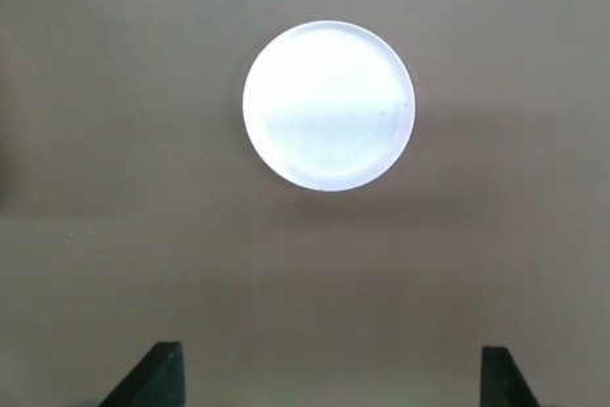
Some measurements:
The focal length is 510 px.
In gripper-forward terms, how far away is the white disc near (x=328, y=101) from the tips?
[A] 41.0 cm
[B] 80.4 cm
A
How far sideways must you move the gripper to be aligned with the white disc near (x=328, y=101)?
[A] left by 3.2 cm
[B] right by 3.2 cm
A
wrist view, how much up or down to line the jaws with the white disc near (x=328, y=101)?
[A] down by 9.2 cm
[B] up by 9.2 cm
B
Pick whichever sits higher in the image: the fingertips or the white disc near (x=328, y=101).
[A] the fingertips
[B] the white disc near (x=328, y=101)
B
